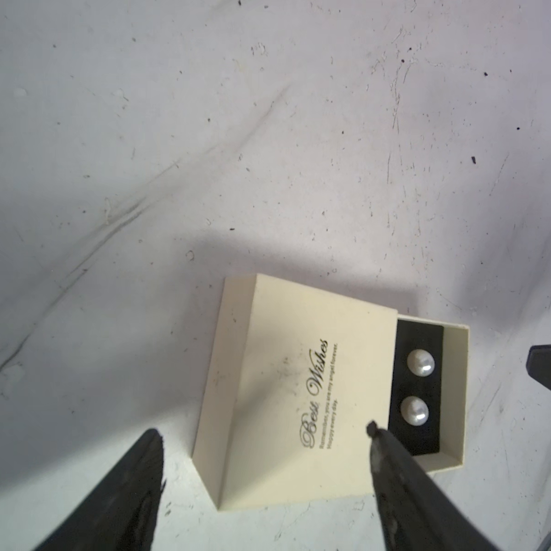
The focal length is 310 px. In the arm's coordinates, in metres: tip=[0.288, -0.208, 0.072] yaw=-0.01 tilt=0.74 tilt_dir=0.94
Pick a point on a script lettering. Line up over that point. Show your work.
Script lettering: at (316, 390)
Going straight down, the gripper lands at: (246, 425)
Offset right in the image: about 0.031 m
Offset up in the image: about 0.008 m
Image right, in the arm's axes = (cos(yaw), sin(yaw)) = (cos(-0.01), sin(-0.01)) = (1.000, -0.010)
Image up, in the arm's axes = (-sin(yaw), cos(yaw)) = (0.010, 1.000)
Move = offset right * image right + offset up * image up = 0.031 * (1.000, -0.010) + 0.008 * (0.010, 1.000) = (0.031, 0.008) m
New position = tip + move = (0.288, -0.208) + (0.031, 0.008) = (0.319, -0.200) m
Length of the move = sqrt(0.031^2 + 0.008^2) = 0.032 m
Lined up to begin with (within 0.02 m)? 0.032 >= 0.02, so no
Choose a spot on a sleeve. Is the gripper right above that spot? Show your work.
Sleeve: at (266, 344)
Going straight down, the gripper lands at: (246, 425)
Offset right in the image: about 0.008 m
Offset up in the image: about 0.027 m
Image right, in the arm's axes = (cos(yaw), sin(yaw)) = (cos(-0.01), sin(-0.01)) = (1.000, -0.010)
Image up, in the arm's axes = (-sin(yaw), cos(yaw)) = (0.010, 1.000)
Move = offset right * image right + offset up * image up = 0.008 * (1.000, -0.010) + 0.027 * (0.010, 1.000) = (0.008, 0.027) m
New position = tip + move = (0.288, -0.208) + (0.008, 0.027) = (0.296, -0.181) m
Length of the move = sqrt(0.008^2 + 0.027^2) = 0.028 m
Lined up (within 0.02 m)? 0.028 >= 0.02, so no
